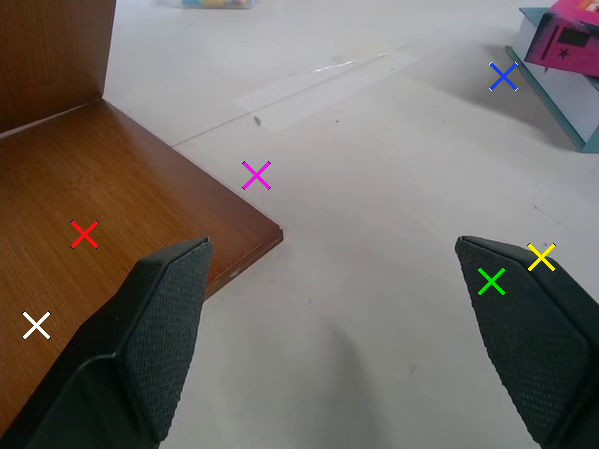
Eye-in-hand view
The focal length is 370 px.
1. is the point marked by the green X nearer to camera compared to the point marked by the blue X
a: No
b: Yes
b
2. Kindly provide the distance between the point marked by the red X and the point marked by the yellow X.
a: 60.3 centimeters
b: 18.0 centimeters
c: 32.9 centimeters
b
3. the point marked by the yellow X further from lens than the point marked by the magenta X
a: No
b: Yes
a
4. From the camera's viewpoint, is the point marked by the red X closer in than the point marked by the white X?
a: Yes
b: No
b
